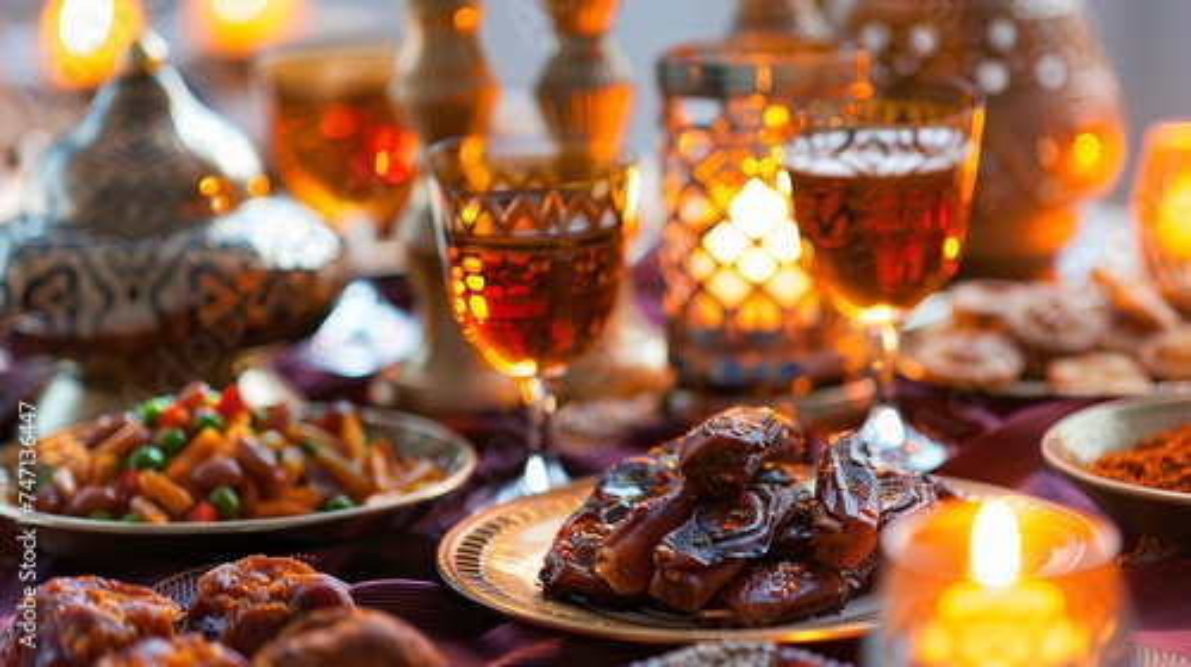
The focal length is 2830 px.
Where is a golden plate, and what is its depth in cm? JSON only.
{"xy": [520, 556], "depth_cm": 96.4}
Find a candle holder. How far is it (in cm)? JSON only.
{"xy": [739, 227], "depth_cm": 115.2}
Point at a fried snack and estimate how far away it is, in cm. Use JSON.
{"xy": [260, 599], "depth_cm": 88.5}
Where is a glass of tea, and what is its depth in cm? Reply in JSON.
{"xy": [884, 222], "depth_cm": 106.1}
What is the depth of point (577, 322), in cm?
105.2
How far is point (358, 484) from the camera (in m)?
1.051
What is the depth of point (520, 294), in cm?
103.7
